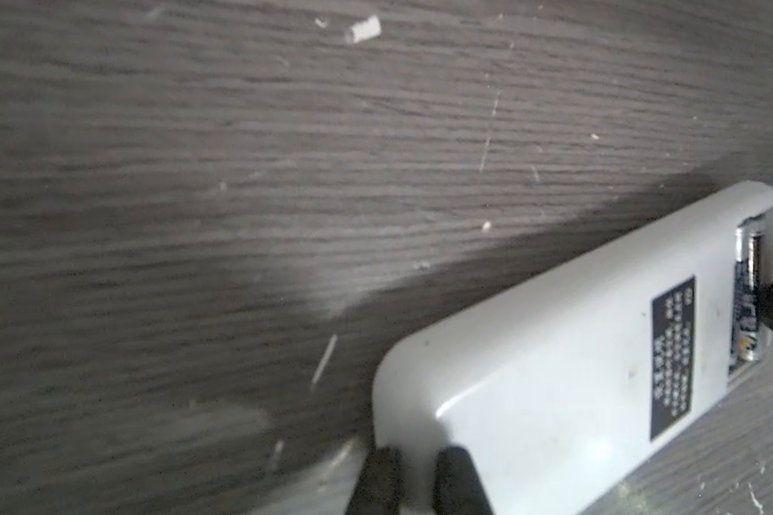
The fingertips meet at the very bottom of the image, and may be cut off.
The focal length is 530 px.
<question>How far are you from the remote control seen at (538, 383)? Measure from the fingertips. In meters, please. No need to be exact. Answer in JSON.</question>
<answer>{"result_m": 0.03}</answer>
